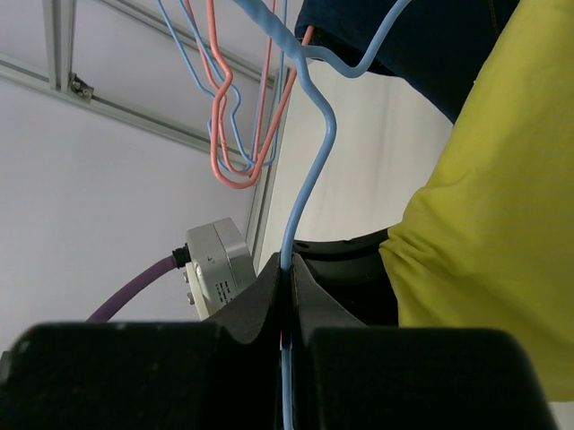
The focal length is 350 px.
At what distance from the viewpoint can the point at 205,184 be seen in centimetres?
92.2

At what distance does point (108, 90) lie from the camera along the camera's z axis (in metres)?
0.805

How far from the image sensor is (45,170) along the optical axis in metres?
0.722

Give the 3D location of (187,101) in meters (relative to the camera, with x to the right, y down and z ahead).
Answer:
(-0.269, -0.301, 0.910)

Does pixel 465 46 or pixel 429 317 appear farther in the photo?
pixel 465 46

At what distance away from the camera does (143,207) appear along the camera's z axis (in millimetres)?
832

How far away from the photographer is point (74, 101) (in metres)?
0.678

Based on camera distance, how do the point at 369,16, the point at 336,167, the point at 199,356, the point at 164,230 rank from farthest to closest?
the point at 164,230 > the point at 336,167 > the point at 369,16 > the point at 199,356

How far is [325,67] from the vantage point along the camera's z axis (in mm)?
851

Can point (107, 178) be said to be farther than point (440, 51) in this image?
Yes

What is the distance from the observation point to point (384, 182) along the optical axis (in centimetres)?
58.0

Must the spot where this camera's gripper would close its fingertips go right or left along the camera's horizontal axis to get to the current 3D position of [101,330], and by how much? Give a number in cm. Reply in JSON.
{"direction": "left", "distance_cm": 1.8}

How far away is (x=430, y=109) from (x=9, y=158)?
2.594 ft

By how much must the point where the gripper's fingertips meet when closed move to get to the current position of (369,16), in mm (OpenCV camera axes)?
(64, -177, 129)

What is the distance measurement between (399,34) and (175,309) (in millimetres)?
784

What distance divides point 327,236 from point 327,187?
0.349ft

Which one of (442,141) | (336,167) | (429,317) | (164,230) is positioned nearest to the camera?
(429,317)

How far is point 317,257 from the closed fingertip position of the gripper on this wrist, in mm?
64

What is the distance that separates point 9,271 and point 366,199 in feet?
2.302

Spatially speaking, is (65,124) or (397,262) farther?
(65,124)

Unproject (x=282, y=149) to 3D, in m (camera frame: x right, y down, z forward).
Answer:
(-0.021, -0.179, 0.925)

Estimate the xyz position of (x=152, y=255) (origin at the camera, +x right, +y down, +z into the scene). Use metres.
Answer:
(-0.331, 0.093, 0.839)

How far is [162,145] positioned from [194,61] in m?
0.254

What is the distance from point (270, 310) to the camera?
0.288 ft

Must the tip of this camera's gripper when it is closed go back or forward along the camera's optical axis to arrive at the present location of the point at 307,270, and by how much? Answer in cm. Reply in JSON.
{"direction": "back", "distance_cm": 3.0}

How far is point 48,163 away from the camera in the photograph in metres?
0.726

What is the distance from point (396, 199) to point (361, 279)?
0.386m
